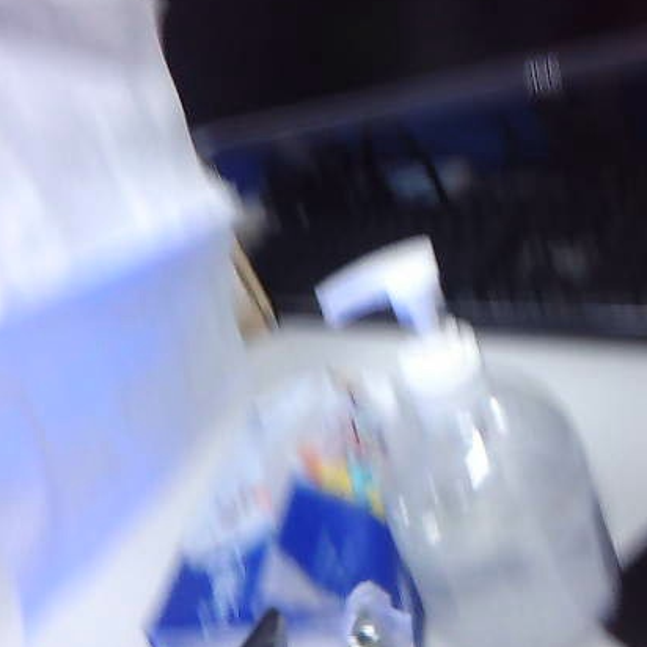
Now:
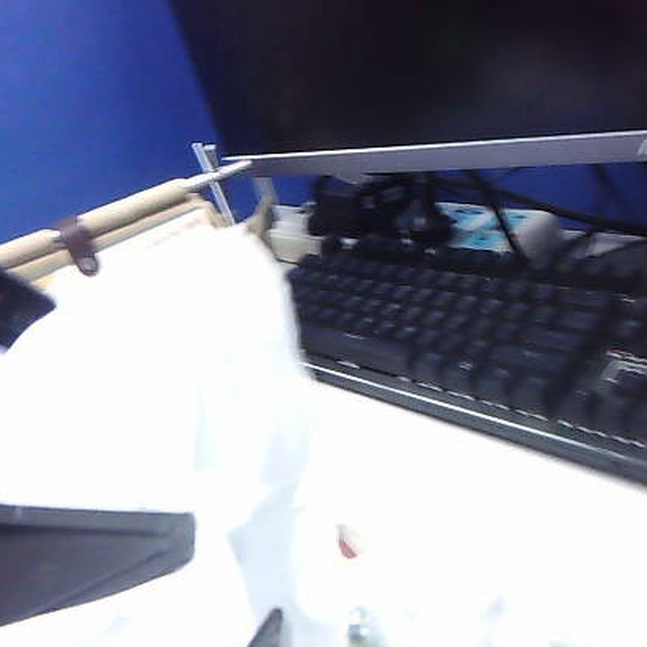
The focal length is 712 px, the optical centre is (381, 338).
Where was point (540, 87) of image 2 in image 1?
[437, 43]
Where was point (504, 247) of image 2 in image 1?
[433, 194]
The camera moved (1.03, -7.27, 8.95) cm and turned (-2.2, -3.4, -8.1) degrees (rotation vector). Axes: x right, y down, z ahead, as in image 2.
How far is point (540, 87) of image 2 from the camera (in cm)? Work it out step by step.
In image 1: (437, 43)
Lens distortion: small
Corrected for the turn = (437, 43) rotated by (2.2, 3.4, 8.1) degrees = (525, 22)
Disparity in y = 22 - 87 = -65 px
Pixels from centre = 22 - 338 = -316 px
Depth = (focal length * move down - pixels from centre * move ahead) / disparity = (712 * (-7.27) - (-316) * 8.95) / (-65) = (-5176.24 - (-2828.2)) / (-65) = -2348.04 / (-65) = 36.1 cm
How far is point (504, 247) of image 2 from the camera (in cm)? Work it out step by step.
In image 1: (433, 194)
Lens distortion: small
Corrected for the turn = (433, 194) rotated by (2.2, 3.4, 8.1) degrees = (498, 176)
Disparity in y = 176 - 247 = -71 px
Pixels from centre = 176 - 338 = -162 px
Depth = (focal length * move down - pixels from centre * move ahead) / disparity = (712 * (-7.27) - (-162) * 8.95) / (-71) = (-5176.24 - (-1449.9)) / (-71) = -3726.34 / (-71) = 52.5 cm
